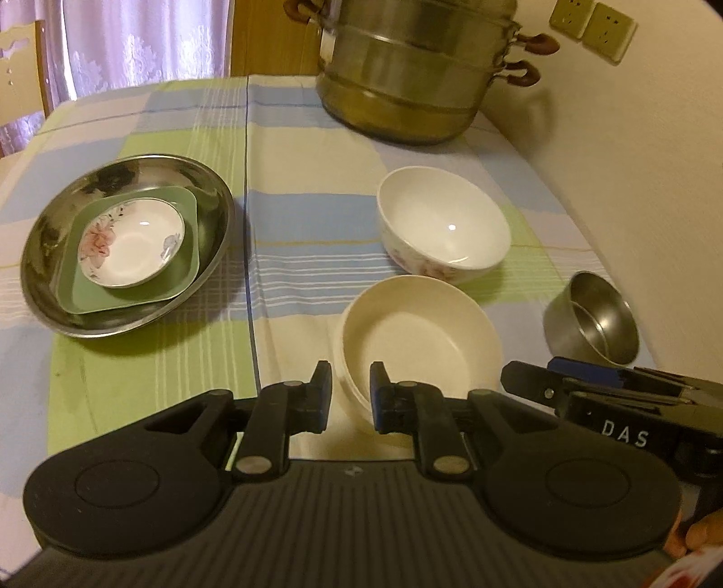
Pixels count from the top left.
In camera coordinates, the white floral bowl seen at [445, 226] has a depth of 0.31 m.
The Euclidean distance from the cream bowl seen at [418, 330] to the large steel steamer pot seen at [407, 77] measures 0.31 m.
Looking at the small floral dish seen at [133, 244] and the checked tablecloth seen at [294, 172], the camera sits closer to the small floral dish.
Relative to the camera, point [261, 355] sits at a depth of 0.24 m.
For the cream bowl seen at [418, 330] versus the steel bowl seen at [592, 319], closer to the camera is the cream bowl.
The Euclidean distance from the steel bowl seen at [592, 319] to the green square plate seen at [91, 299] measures 0.51 m.
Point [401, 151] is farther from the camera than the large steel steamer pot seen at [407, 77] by 0.09 m.
